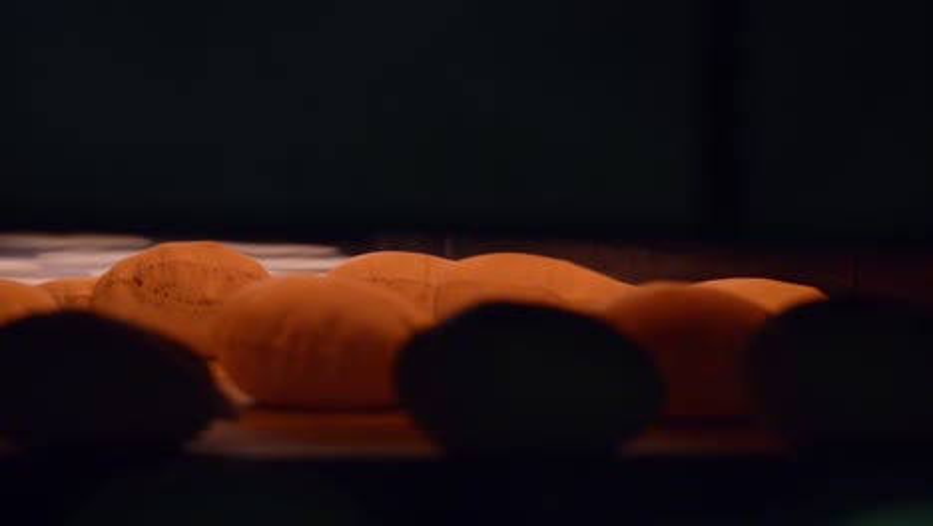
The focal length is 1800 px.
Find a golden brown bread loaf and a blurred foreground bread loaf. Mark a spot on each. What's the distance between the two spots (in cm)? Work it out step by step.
Golden brown bread loaf: pixel (315, 341), depth ≈ 121.0 cm
Blurred foreground bread loaf: pixel (527, 383), depth ≈ 110.9 cm
Gap across the image ≈ 14.0 cm
Depth gap = 121.0 - 110.9 = 10.1 cm
Straight-line distance = sqrt(gap across the image^2 + depth gap^2) = sqrt(14.0^2 + 10.1^2) = 17.3 cm
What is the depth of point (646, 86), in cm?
144.7
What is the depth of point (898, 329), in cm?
116.6
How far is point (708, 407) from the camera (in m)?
1.20
